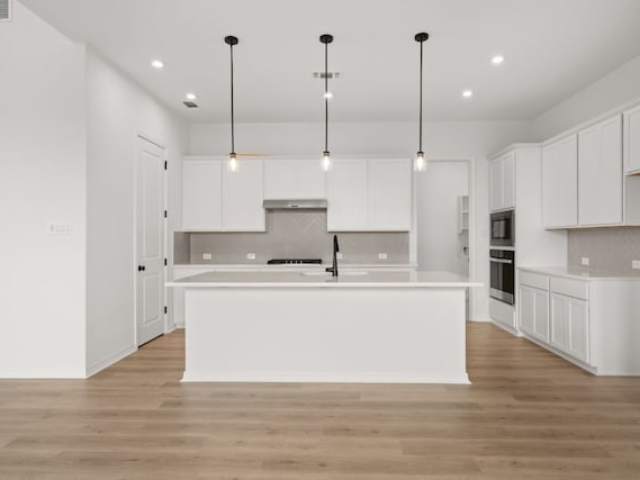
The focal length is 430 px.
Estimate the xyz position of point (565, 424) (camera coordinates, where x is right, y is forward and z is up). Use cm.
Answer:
(157, 272, -118)

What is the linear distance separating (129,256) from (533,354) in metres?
4.29

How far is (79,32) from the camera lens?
11.7 feet

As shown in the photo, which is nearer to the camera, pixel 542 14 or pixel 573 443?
pixel 573 443

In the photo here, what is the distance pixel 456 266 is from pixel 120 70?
20.3 ft

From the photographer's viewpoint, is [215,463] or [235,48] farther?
[235,48]

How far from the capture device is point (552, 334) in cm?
433

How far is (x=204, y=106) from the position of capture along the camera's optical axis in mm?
5546

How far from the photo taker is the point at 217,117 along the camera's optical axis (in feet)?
19.8

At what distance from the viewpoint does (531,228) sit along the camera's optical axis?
5.22m

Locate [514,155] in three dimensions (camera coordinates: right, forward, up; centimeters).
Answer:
(240, 526, 104)

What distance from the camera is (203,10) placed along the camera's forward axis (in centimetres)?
322

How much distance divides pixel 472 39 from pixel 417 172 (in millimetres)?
3264

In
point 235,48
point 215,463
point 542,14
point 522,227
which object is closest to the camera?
point 215,463

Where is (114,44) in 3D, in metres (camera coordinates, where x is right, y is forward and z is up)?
(-1.79, 3.79, 1.71)

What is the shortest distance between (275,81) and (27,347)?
3444 millimetres

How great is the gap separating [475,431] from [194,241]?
15.9 ft

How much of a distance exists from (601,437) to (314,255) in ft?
13.9

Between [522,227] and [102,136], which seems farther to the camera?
[522,227]

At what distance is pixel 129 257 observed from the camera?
177 inches

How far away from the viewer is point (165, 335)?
544 centimetres

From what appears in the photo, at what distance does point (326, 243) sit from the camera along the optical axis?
627cm

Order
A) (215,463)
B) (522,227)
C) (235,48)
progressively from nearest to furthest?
(215,463) → (235,48) → (522,227)
